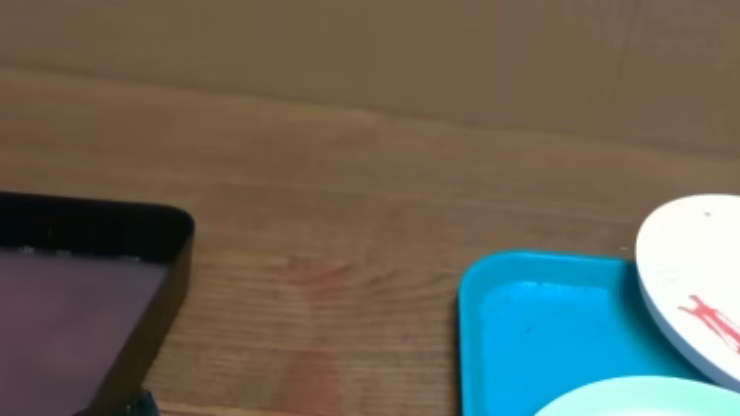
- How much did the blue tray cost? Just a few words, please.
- Can't tell from the photo.
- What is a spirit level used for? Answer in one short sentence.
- It shows whether a surface is level or upright.
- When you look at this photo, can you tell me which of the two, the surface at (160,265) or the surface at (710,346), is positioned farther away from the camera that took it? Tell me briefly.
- The more distant is the surface at (160,265).
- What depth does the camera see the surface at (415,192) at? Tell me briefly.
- 0.481m or so.
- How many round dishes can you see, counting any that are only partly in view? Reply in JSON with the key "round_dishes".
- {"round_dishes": 2}
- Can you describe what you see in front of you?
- I see a wooden surface with a dark, box-like container at the left, its inside a dull purple. At the right are a bright blue tray, a white round dish with a red mark on it, and part of a pale mint-green round dish. Behind them is a plain brown area.
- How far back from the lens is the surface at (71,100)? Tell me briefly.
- Close to 0.589m.
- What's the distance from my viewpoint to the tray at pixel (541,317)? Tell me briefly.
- Its depth is about 0.358m.
